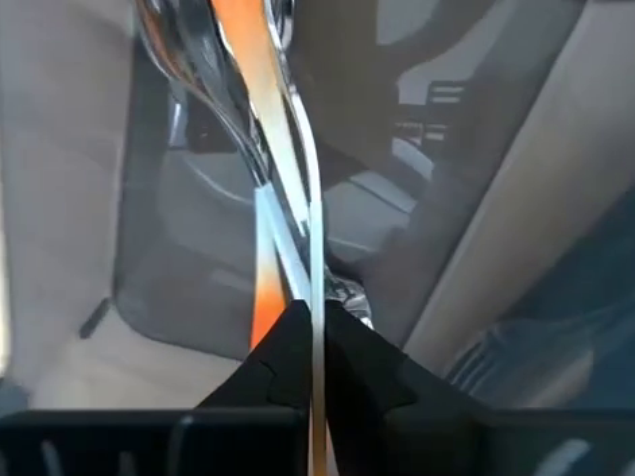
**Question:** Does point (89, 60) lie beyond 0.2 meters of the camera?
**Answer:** nope

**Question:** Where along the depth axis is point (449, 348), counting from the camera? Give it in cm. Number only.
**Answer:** 18.8

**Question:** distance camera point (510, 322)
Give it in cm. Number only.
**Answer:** 18.1

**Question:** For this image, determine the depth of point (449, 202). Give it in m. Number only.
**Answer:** 0.158

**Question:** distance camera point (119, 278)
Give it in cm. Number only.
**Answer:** 17.2

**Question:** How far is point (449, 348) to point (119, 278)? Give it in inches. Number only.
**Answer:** 5.5

